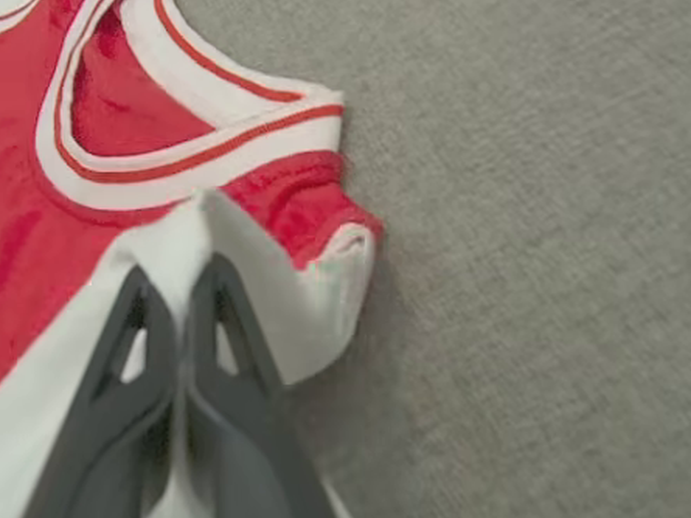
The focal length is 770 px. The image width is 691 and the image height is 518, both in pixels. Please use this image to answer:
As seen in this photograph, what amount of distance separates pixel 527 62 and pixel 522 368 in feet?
0.265

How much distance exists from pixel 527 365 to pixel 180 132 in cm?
12.3

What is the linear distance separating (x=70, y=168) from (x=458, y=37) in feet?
0.394

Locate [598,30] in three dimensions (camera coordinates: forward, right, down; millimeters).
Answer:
(196, 59, -55)

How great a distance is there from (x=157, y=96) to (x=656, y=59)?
0.140 m

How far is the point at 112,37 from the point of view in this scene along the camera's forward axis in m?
0.274

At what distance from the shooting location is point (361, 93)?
21.3cm

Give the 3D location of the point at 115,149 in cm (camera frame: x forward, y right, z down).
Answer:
(23.1, -7.1, -3.4)

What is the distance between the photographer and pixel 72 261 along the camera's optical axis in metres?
0.209

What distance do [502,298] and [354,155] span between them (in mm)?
57

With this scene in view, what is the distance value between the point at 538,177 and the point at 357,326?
5.0 centimetres

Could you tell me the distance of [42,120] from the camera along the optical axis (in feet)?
0.822

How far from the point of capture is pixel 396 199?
0.187 metres

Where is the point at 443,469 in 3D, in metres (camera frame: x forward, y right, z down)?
(0.148, 0.017, 0.038)

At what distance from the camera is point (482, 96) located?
197 mm

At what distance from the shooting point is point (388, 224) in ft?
0.602

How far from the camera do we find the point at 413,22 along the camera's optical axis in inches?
8.79

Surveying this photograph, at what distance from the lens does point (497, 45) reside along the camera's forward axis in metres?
0.205
